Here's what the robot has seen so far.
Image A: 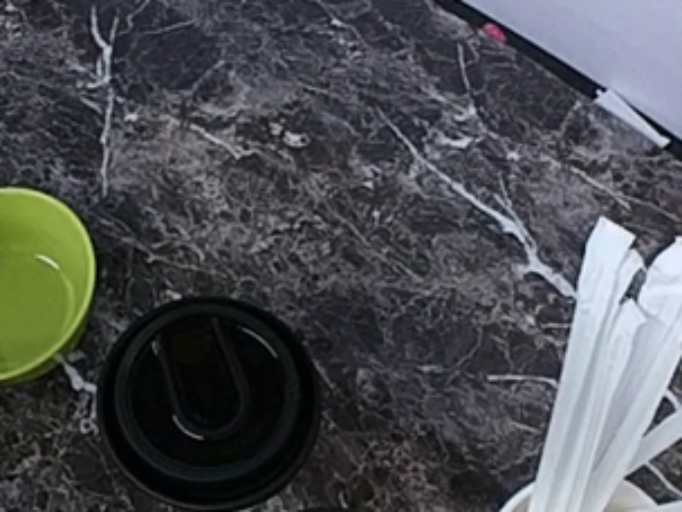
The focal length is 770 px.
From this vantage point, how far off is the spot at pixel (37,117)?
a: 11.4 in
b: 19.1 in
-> b
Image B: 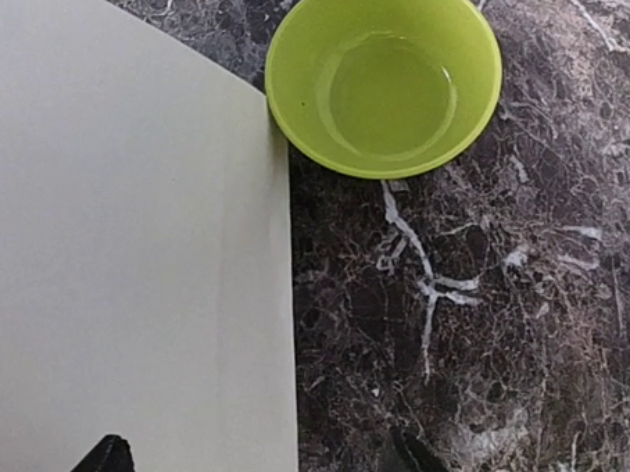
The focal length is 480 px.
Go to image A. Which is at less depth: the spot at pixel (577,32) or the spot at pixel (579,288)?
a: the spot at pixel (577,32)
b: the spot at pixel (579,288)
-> b
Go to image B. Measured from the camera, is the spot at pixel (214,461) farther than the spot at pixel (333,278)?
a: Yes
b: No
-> b
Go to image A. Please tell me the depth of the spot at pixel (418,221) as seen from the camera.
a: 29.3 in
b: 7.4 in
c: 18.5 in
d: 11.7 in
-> c
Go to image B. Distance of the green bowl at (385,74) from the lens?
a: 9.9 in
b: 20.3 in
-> a
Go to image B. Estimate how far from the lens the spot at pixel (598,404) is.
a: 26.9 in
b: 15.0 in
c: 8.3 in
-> c
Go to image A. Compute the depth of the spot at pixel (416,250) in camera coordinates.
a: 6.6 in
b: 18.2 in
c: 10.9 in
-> b
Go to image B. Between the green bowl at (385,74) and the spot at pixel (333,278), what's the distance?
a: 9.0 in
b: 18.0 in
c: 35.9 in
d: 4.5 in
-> d
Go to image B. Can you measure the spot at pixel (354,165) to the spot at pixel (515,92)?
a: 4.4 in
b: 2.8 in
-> a
